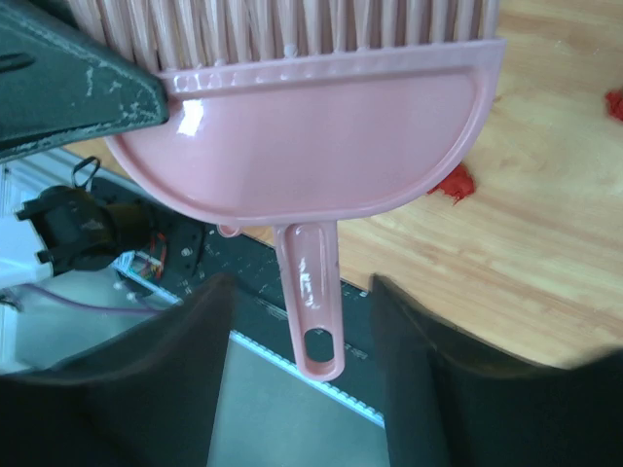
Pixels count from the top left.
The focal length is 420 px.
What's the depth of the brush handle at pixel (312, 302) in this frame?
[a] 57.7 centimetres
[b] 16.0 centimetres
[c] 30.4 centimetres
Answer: [b]
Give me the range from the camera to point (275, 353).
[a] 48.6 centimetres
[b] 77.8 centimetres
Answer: [a]
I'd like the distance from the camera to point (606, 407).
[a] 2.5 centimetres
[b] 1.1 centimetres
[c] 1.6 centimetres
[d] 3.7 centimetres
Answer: [d]
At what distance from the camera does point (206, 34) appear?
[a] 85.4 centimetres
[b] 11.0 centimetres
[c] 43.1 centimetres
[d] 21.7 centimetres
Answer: [b]
